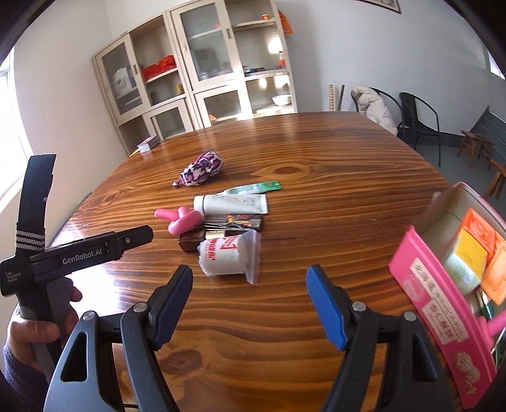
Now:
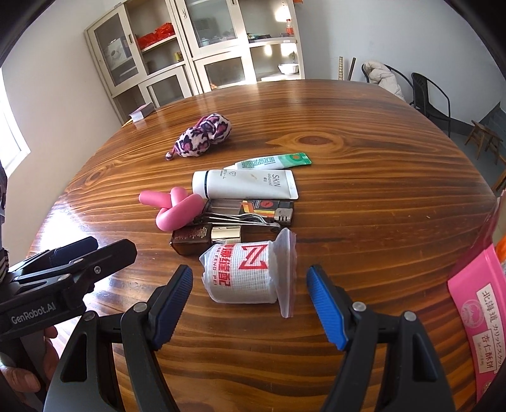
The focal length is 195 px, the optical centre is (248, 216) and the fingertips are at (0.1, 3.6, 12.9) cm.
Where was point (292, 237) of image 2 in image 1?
[258, 235]
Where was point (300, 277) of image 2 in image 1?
[264, 262]
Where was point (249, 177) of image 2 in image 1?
[233, 199]
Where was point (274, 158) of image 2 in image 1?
[253, 186]
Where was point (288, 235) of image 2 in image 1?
[254, 234]
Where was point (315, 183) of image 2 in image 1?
[281, 202]
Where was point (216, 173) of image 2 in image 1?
[210, 197]
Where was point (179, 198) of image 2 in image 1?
[184, 213]
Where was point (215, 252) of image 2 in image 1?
[207, 241]
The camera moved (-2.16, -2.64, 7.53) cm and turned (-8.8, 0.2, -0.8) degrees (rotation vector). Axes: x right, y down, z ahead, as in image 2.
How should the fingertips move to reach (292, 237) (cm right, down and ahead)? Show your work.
Match in image 1: (258, 235)
Lens distortion: small
Corrected for the turn = (258, 235) rotated by (8.8, -0.2, 0.8) degrees = (257, 205)
Disparity in x = 257 - 292 = -35 px
Pixels from centre = 257 - 248 = 9 px
Depth = (focal length * move right - pixels from centre * move ahead) / disparity = (195 * (-2.16) - 9 * 7.53) / (-35) = (-421.2 - 67.77) / (-35) = -488.97 / (-35) = 14.0 cm
Right of the camera = (x - centre x) * depth / focal length = (292 - 248) * 14.0 / 195 = 3.2 cm
Down from the camera = (y - centre y) * depth / focal length = (237 - 216) * 14.0 / 195 = 1.5 cm
Offset = (right, down, depth) - fingertips = (3.2, 1.5, 14.0) - (0.1, 3.6, 12.9) = (3.1, -2.1, 1.1) cm
Would closing now pinch that exact spot? no
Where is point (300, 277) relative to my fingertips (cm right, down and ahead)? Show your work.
Match in image 1: (264, 262)
Lens distortion: small
Corrected for the turn = (264, 262) rotated by (8.8, -0.2, 0.8) degrees = (263, 231)
Disparity in y = 231 - 277 = -46 px
Pixels from centre = 231 - 216 = 15 px
Depth = (focal length * move down - pixels from centre * move ahead) / disparity = (195 * (-2.64) - 15 * 7.53) / (-46) = (-514.8 - 112.95) / (-46) = -627.75 / (-46) = 13.6 cm
Right of the camera ~ 3.9 cm
Down from the camera ~ 4.5 cm
Offset = (right, down, depth) - fingertips = (3.9, 4.5, 13.6) - (0.1, 3.6, 12.9) = (3.8, 0.9, 0.7) cm
Would closing now pinch that exact spot? maybe
